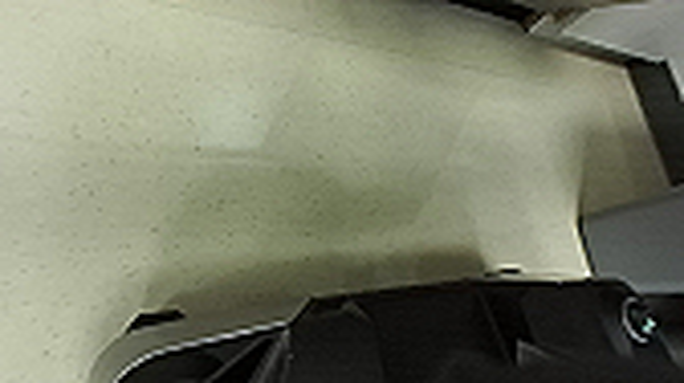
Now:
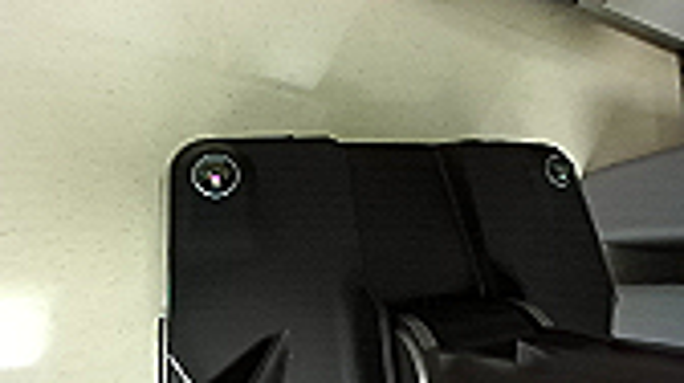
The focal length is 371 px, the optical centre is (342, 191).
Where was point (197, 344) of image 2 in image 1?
out of view
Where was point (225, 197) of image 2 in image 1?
out of view
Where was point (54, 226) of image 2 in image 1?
out of view
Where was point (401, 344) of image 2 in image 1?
out of view
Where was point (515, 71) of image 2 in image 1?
[486, 117]
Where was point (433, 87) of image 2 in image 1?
[407, 156]
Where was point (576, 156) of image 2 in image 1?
[567, 199]
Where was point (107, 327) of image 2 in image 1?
out of view
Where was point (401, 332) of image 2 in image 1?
out of view
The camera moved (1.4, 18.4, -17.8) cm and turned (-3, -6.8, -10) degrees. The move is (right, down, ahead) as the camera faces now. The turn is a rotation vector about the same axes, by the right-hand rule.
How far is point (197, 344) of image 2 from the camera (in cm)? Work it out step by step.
In image 1: out of view, so can't triangulate
Depth by eye ≈ 39.1 cm
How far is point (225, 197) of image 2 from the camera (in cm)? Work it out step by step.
In image 1: out of view, so can't triangulate
Depth by eye ≈ 44.0 cm
